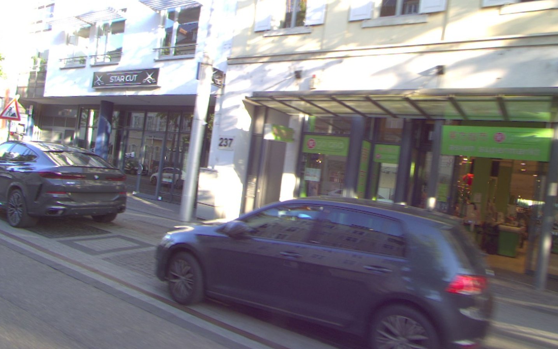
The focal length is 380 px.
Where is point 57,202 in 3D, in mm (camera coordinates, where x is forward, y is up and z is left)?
(7655, -523, 4216)

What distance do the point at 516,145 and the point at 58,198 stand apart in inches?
352

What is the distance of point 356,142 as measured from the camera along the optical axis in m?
8.97

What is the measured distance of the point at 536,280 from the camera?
25.8 feet

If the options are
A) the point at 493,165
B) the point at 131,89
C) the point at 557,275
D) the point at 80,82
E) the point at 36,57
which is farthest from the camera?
the point at 36,57

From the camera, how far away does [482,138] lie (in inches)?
299

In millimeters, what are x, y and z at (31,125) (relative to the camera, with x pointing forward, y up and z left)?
(20629, 2403, 12575)

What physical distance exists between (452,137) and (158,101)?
34.6 ft

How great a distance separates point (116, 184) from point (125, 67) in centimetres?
747

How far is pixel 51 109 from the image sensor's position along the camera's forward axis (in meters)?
20.7

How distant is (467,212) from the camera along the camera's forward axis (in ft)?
37.8

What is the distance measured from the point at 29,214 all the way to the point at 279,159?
7.39 metres

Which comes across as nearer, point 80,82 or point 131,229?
point 131,229

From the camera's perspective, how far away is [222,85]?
11499mm

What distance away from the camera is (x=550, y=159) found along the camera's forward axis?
6917mm

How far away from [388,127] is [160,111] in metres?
8.89

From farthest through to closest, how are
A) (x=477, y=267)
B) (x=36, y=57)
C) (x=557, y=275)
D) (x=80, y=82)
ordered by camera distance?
(x=36, y=57) → (x=80, y=82) → (x=557, y=275) → (x=477, y=267)

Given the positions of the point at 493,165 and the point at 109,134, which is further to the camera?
the point at 109,134

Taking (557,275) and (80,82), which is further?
(80,82)

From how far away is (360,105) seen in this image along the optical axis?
29.4 feet

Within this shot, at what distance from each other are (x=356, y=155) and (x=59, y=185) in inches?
244

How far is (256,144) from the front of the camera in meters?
11.8

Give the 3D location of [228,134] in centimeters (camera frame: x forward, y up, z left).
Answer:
(1122, 111, 142)
